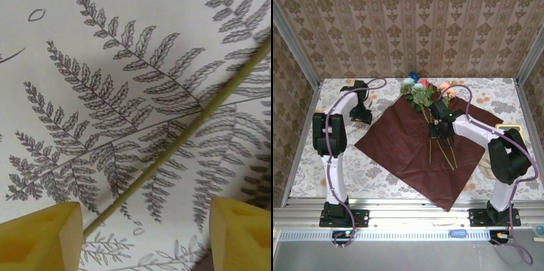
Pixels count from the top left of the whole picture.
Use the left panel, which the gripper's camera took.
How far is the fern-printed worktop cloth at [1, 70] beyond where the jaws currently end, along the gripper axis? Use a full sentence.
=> Moving straight along its axis, the tool tip reaches the level of the fern-printed worktop cloth at [1, 70] after 36 millimeters.
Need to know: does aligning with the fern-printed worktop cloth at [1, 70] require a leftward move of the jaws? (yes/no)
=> Yes.
